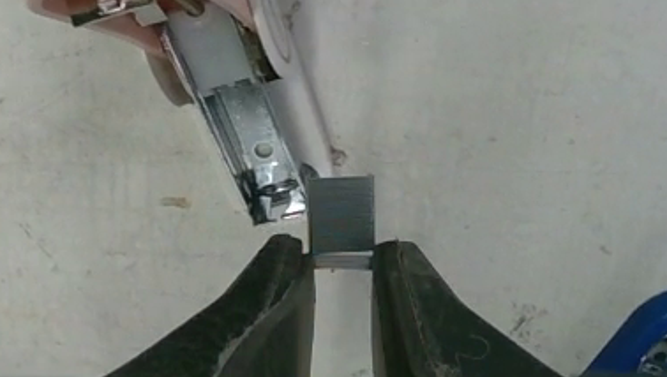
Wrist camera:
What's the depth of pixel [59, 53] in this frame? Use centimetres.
Roughly 18.0 cm.

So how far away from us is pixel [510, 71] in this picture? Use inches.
Roughly 7.1 in.

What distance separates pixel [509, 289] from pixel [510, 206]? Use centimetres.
Roughly 2.7 cm.

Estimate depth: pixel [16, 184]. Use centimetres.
Roughly 19.7 cm.

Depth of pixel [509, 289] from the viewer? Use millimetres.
Roughly 213 mm.

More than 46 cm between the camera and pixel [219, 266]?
No.

